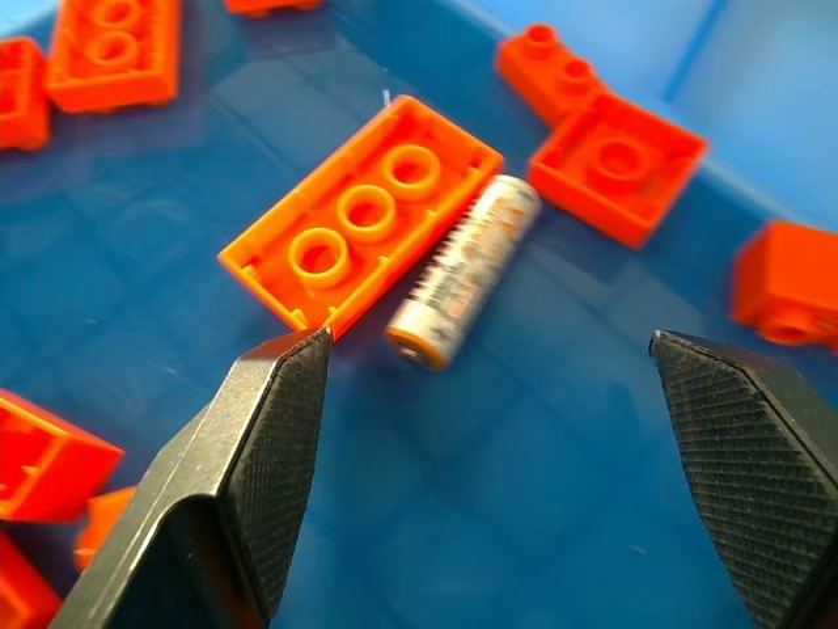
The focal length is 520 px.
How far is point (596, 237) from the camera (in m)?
0.138
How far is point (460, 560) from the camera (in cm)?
10.6
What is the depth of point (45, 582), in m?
0.101
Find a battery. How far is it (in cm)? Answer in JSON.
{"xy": [432, 321], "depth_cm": 11.3}
